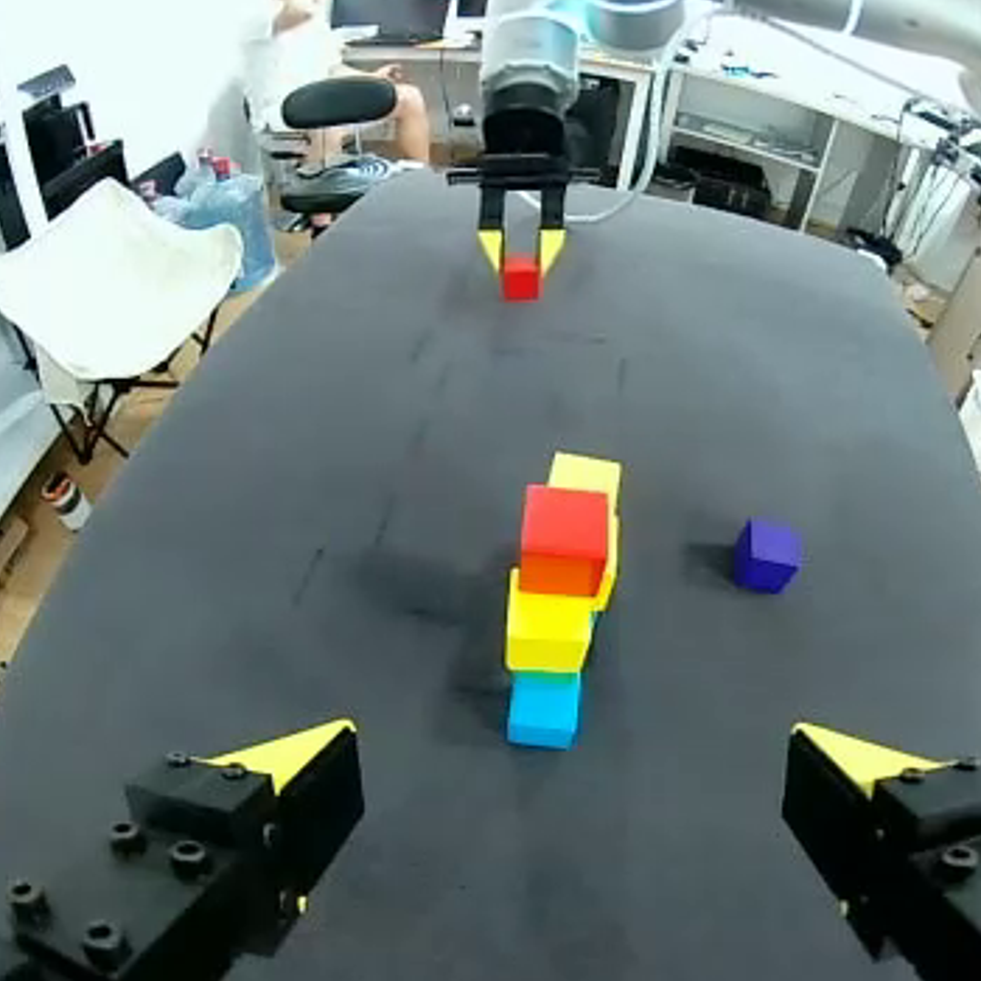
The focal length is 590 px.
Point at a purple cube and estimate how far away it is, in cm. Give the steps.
Position in the image: (763, 561)
Edge pixels: (767, 519), (767, 592)
Size in the image = 592 - 519 = 73 px
True size ~ 4.3 cm
Depth = focal length * true size / size in the image = 590 * 4.3 / 73 = 34.8 cm
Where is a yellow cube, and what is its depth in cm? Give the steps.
Position in the image: (547, 623)
Edge pixels: (509, 620), (591, 626)
Size in the image = sqrt((591 - 509)**2 + (626 - 620)**2) = 82 px
True size ~ 3.0 cm
Depth = focal length * true size / size in the image = 590 * 3.0 / 82 = 21.6 cm
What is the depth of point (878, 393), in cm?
49.1
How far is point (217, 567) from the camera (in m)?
0.307
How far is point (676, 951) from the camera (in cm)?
21.5
